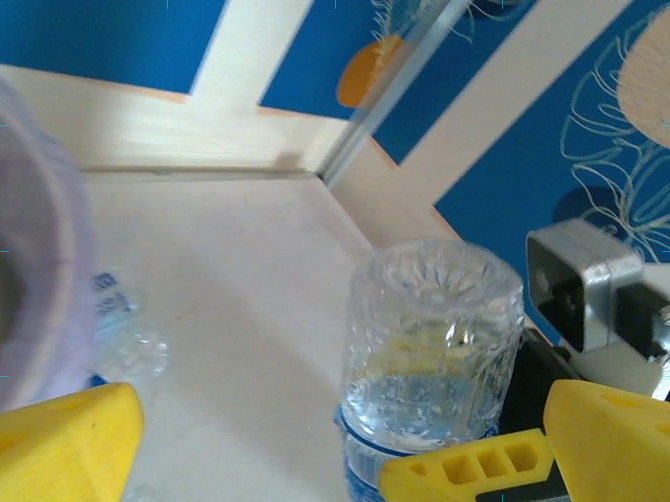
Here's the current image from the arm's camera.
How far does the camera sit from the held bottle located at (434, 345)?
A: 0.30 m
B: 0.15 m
B
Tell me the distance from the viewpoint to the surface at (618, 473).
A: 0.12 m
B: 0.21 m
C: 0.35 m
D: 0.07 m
D
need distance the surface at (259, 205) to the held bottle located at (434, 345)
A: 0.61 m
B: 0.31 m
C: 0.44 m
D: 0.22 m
A
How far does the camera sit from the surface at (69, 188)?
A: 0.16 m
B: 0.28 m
A
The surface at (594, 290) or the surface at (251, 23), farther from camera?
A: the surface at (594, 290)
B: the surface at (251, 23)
B
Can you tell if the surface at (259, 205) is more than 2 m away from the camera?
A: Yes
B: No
B
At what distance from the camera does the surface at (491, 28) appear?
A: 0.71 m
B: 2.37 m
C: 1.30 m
A
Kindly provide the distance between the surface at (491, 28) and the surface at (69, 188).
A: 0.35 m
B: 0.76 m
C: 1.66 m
B
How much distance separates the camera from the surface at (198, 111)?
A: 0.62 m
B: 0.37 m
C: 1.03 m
A
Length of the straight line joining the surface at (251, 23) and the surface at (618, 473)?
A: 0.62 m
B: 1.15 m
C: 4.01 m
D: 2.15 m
A
